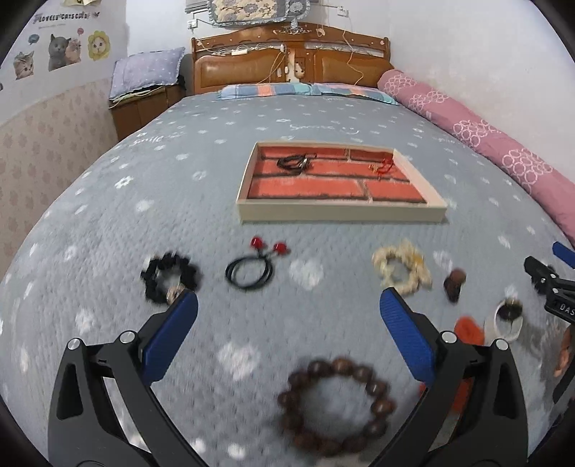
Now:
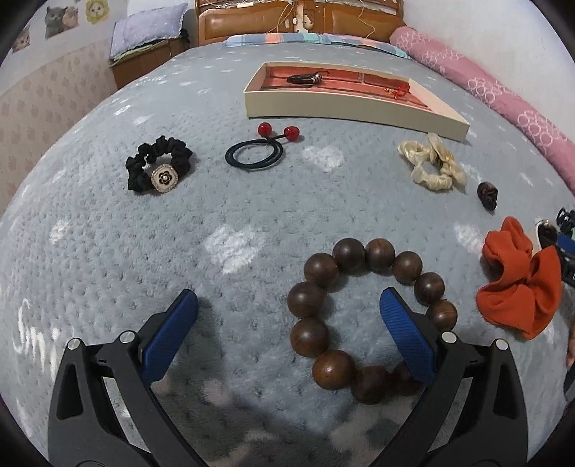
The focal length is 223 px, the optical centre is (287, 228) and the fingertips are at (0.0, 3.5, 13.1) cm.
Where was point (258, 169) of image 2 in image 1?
[252, 289]
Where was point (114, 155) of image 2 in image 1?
[124, 251]
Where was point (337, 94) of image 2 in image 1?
[320, 202]
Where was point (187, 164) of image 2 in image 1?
[194, 283]
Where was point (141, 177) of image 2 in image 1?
[156, 292]
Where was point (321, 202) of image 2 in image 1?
[302, 323]
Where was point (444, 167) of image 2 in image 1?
[412, 273]
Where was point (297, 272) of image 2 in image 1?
[283, 379]
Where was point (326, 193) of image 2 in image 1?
[306, 314]
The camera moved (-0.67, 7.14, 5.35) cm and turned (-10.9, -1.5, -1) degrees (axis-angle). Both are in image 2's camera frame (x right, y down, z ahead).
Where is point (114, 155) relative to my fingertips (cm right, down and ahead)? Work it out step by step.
In image 1: (124, 251)
Lens distortion: too large to triangulate
Depth by eye ~ 20.9 cm
Right of the camera ~ -22.2 cm
Down from the camera ~ -9.4 cm
From the fingertips = (right, down, depth) - fingertips = (-22.2, -9.4, 20.9) - (0.0, 3.5, 13.1) = (-22.2, -12.9, 7.8) cm
Between the fingers? no
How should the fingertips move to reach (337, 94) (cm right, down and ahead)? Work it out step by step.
In image 1: (320, 202)
Lens distortion: too large to triangulate
Depth by eye ~ 22.4 cm
Right of the camera ~ 5.9 cm
Down from the camera ~ -15.9 cm
From the fingertips = (right, down, depth) - fingertips = (5.9, -15.9, 22.4) - (0.0, 3.5, 13.1) = (5.9, -19.4, 9.3) cm
Between the fingers? no
